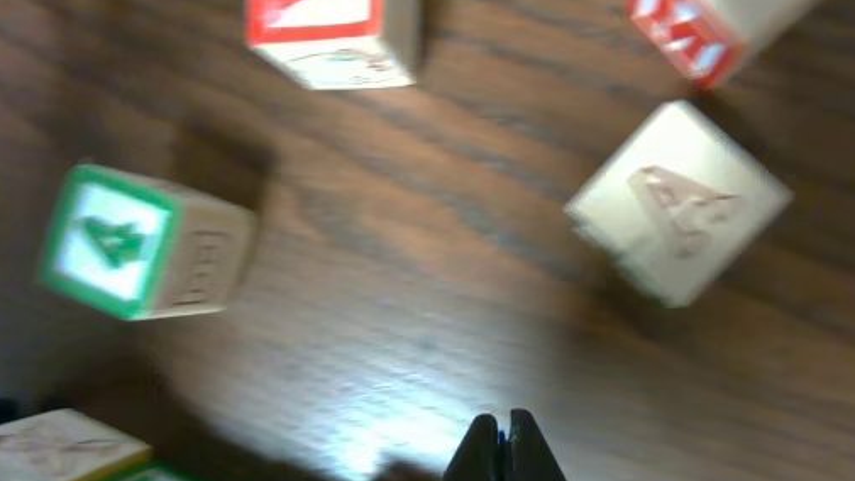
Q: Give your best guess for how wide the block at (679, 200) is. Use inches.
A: 1.3 inches
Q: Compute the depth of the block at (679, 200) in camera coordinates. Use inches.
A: 4.2 inches
